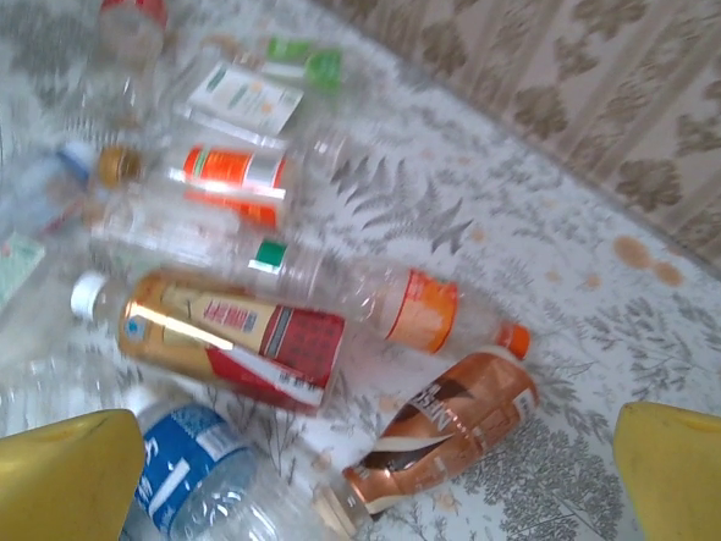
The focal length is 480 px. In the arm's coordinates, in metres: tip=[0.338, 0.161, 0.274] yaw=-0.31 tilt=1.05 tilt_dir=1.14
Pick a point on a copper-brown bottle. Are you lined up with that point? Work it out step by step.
Copper-brown bottle: pixel (462, 413)
Spot straight below the gripper: (298, 530)
Offset right in the image ~ 0.095 m
Offset up in the image ~ 0.061 m
Image right, in the arm's axes = (cos(yaw), sin(yaw)) = (cos(-0.31), sin(-0.31)) = (0.952, -0.305)
Image up, in the arm's axes = (-sin(yaw), cos(yaw)) = (0.305, 0.952)
Move = offset right * image right + offset up * image up = 0.095 * (0.952, -0.305) + 0.061 * (0.305, 0.952) = (0.109, 0.029) m
Goal = tip + move = (0.338, 0.161) + (0.109, 0.029) = (0.447, 0.190) m
Length of the move = sqrt(0.109**2 + 0.029**2) = 0.113 m
Lined up (within 0.02 m)? 0.113 >= 0.02, so no
